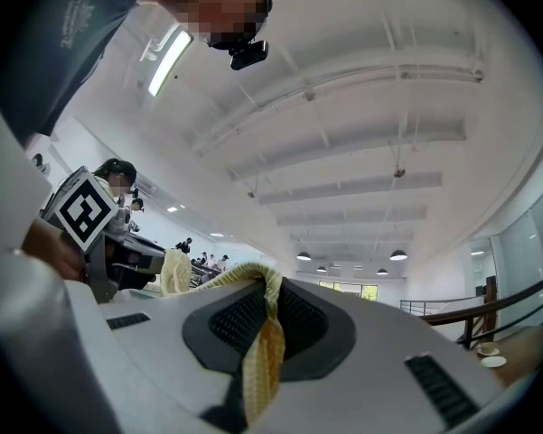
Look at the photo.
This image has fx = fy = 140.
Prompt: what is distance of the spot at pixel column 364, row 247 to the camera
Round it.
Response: 529 centimeters.

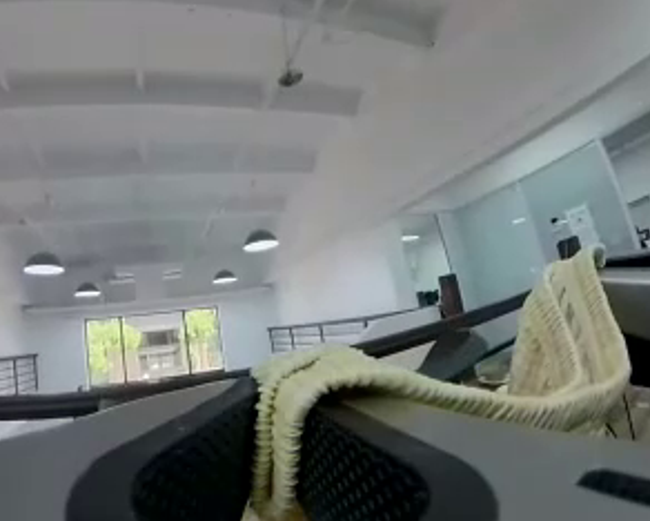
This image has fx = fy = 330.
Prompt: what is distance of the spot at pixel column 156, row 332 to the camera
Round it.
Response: 743 centimeters.

